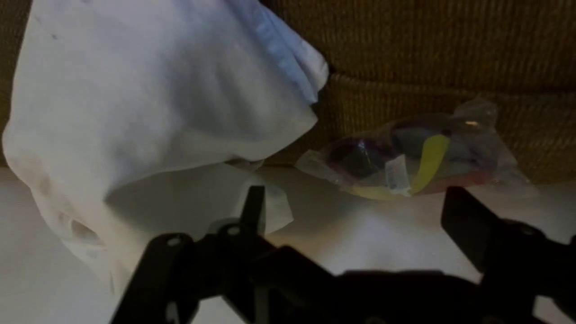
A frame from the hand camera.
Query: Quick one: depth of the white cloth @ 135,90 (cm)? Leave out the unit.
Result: 14.7
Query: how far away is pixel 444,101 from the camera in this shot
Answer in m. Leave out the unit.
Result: 0.190
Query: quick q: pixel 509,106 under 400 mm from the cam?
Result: yes
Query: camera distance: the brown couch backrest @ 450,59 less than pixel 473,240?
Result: no
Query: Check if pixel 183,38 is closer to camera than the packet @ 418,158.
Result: yes
